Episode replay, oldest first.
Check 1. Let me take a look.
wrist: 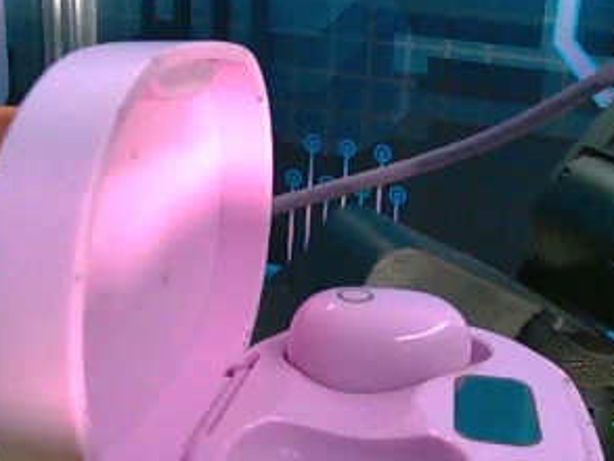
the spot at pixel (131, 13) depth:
33.6 inches
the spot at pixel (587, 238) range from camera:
9.2 inches
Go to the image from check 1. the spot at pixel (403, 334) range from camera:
3.2 inches
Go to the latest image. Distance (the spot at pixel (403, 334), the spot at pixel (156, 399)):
1.0 inches
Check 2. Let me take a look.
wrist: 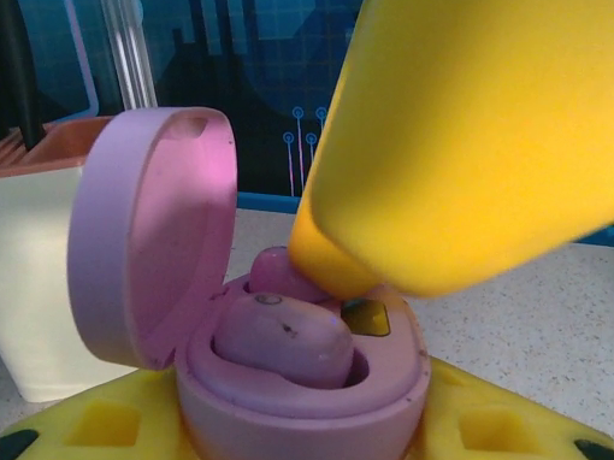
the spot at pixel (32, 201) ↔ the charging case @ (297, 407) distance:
12.2 inches
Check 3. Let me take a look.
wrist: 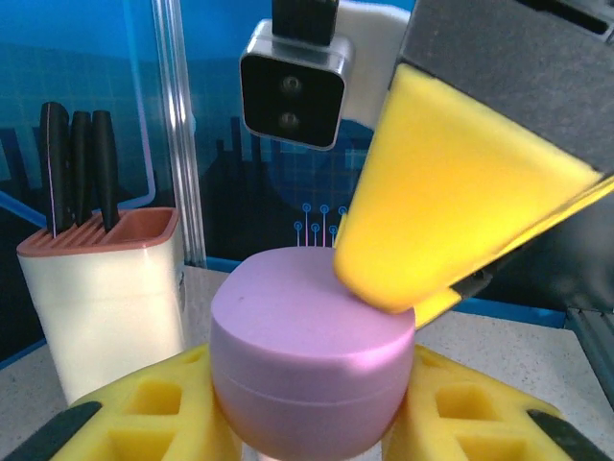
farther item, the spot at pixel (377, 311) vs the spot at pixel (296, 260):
the spot at pixel (296, 260)
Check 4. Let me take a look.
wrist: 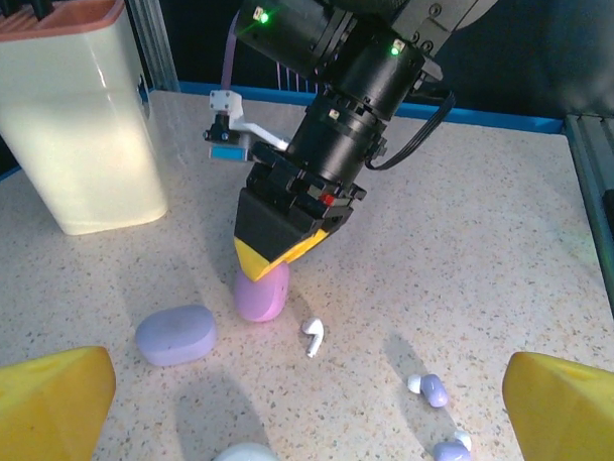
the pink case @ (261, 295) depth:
12.2 inches
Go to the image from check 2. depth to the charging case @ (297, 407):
2.2 inches
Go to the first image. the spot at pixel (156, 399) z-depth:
3.2 inches
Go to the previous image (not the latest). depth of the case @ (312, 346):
2.2 inches
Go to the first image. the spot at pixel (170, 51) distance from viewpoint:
2.7 inches
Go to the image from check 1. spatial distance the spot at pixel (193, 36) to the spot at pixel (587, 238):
26.0 inches
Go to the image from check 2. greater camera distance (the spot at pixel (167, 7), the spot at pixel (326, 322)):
the spot at pixel (167, 7)
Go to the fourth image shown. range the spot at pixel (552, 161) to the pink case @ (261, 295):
16.4 inches
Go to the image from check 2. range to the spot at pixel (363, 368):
2.7 inches
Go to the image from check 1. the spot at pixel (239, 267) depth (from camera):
3.9 inches
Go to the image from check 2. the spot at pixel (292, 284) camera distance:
3.4 inches
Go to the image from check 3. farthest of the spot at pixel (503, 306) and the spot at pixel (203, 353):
the spot at pixel (503, 306)
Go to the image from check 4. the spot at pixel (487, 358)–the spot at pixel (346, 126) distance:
7.8 inches
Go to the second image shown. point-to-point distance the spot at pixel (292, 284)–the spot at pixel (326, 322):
0.7 inches
